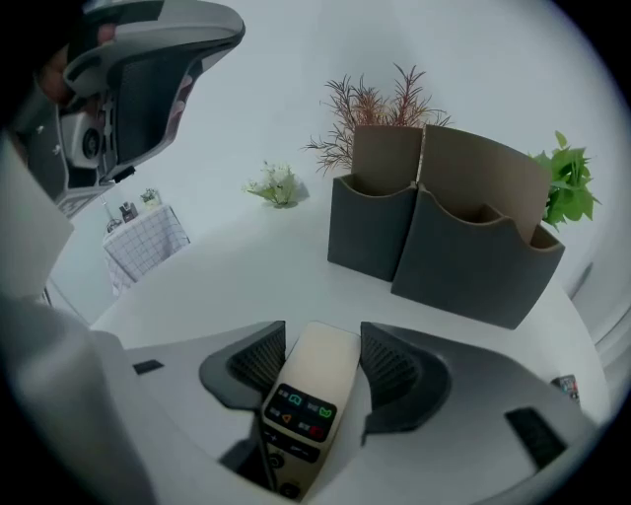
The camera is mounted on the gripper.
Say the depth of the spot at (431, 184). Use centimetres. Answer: ~12.8cm
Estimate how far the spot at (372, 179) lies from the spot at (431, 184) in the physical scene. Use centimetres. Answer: ~6.9cm
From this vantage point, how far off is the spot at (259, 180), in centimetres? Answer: ~33.9cm
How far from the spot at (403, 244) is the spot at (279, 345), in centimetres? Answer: ~13.4cm
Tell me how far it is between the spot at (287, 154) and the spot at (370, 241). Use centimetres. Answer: ~39.7cm
